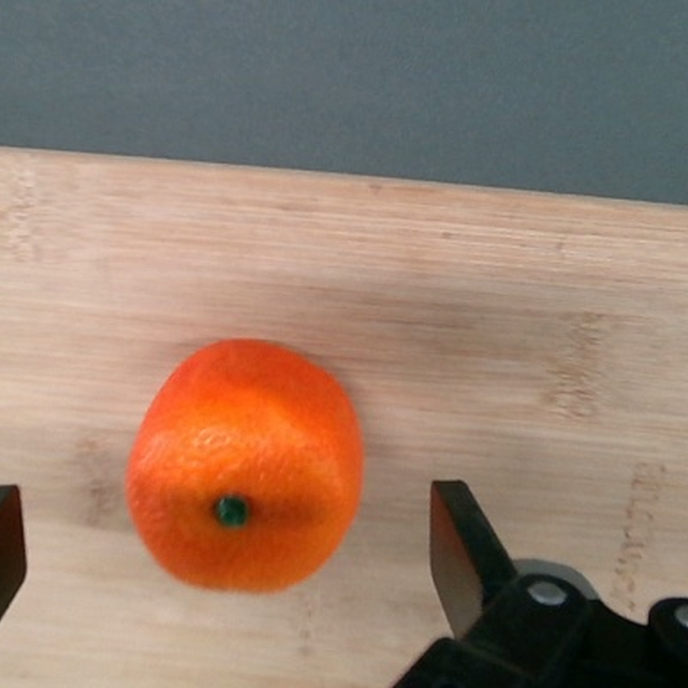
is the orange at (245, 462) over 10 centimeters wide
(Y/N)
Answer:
N.
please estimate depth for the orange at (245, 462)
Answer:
17.8 centimeters.
